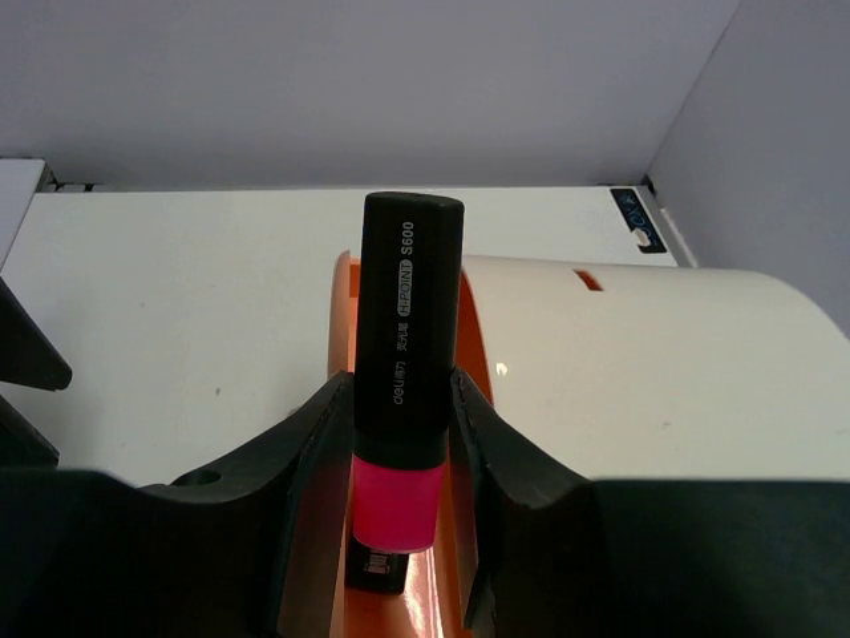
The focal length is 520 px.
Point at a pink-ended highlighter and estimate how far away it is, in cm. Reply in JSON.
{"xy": [412, 231], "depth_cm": 12.9}
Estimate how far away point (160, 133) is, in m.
0.56
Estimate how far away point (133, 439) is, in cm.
40.8
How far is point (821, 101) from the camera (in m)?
0.46
